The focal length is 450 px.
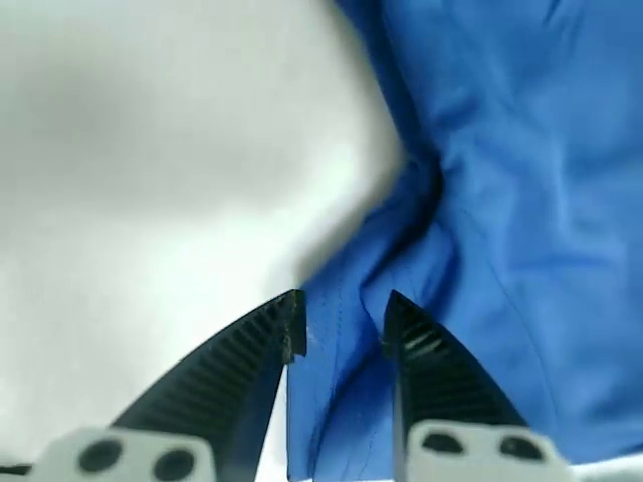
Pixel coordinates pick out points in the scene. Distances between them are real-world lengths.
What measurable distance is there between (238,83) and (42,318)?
0.10 meters

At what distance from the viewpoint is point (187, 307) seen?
158 millimetres

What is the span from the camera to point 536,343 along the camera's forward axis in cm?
17.6

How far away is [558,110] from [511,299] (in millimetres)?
67

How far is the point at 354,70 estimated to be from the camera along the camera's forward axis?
14.6cm

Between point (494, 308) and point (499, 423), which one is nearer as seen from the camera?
point (499, 423)

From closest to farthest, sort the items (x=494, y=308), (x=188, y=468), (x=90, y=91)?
(x=188, y=468), (x=90, y=91), (x=494, y=308)

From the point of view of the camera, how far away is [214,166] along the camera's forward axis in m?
0.15

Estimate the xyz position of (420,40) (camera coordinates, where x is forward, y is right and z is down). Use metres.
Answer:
(0.139, 0.027, -0.061)

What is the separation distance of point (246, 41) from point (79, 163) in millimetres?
64

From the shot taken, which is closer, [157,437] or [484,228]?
[157,437]

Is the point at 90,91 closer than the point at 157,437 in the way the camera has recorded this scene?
No

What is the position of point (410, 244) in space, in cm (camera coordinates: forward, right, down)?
(15.2, 2.6, 0.1)

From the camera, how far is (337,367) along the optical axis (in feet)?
0.52

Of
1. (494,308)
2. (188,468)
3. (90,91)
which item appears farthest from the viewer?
(494,308)

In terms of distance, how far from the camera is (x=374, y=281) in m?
0.15

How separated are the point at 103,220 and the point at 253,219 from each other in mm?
47

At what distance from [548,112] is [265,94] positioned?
0.09m

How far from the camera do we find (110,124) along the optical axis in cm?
14.0

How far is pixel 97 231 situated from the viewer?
0.15 metres

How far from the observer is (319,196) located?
0.508 feet

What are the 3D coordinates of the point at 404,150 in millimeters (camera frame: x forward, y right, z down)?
(155, 25, -31)
